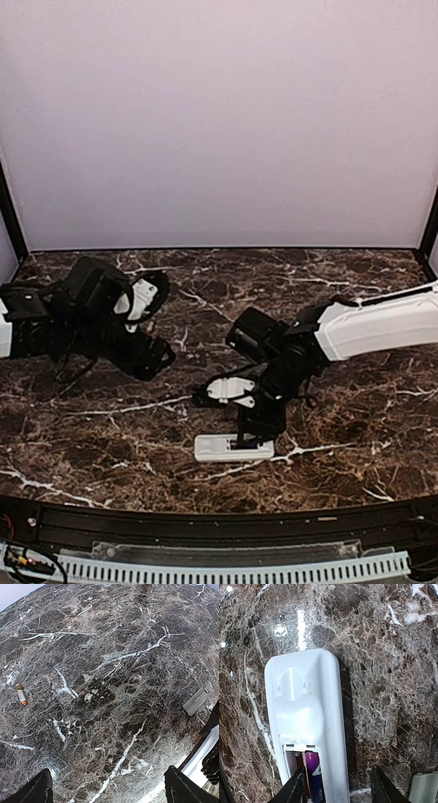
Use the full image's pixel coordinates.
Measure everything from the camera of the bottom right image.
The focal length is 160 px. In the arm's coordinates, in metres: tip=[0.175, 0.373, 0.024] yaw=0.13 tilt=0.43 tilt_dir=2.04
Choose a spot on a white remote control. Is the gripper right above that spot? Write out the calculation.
White remote control: at (305, 716)
Where the gripper would land: (338, 773)
Offset right in the picture ≈ -0.016 m
Offset up in the picture ≈ 0.040 m
Picture right, in the arm's axes = (cos(yaw), sin(yaw)) = (cos(0.13), sin(0.13)) = (0.992, 0.130)
Picture up, in the arm's axes = (-sin(yaw), cos(yaw)) = (-0.130, 0.992)
Move = offset right × picture right + offset up × picture up = -0.016 × (0.992, 0.130) + 0.040 × (-0.130, 0.992) = (-0.021, 0.038) m
Goal = tip + move = (0.175, 0.373) + (-0.021, 0.038) = (0.154, 0.411) m
Length of the move = √((-0.021)² + 0.038²) = 0.043 m
Lined up (within 0.02 m)? 0.043 ≥ 0.02, so no
